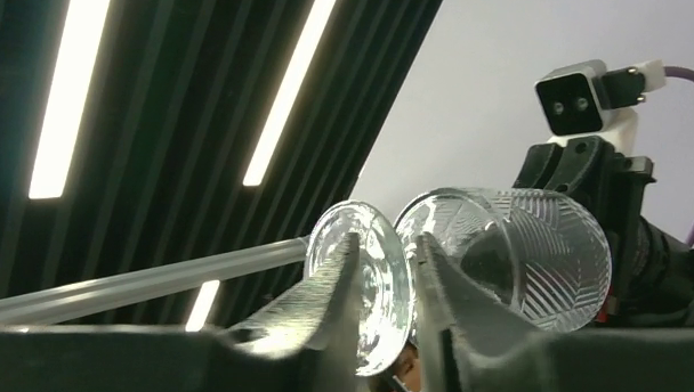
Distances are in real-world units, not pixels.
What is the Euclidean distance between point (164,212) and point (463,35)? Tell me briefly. Straight line: 1.76 metres.
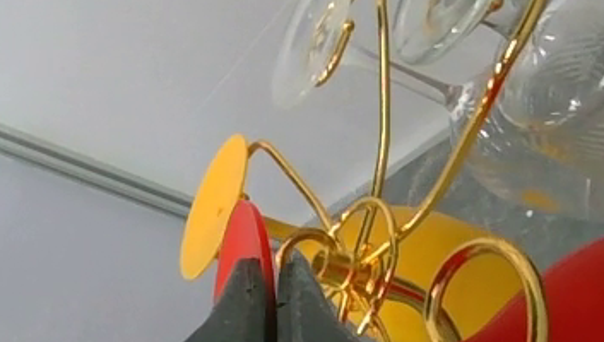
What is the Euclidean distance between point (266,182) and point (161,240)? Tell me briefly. Straight line: 0.18 metres.
